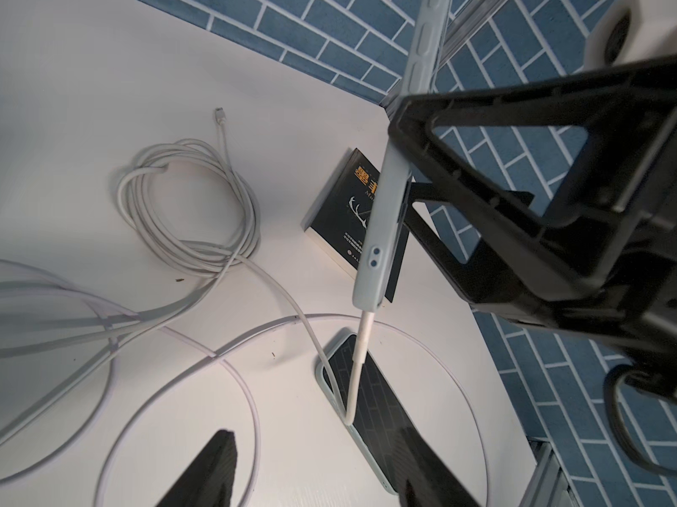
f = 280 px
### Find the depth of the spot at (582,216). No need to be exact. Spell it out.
seventy-nine millimetres

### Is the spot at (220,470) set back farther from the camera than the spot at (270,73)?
no

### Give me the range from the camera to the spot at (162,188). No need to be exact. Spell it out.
two hundred forty-seven millimetres

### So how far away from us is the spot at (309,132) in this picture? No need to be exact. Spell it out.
four hundred twenty-seven millimetres

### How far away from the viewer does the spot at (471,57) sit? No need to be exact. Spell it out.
five hundred seventy millimetres

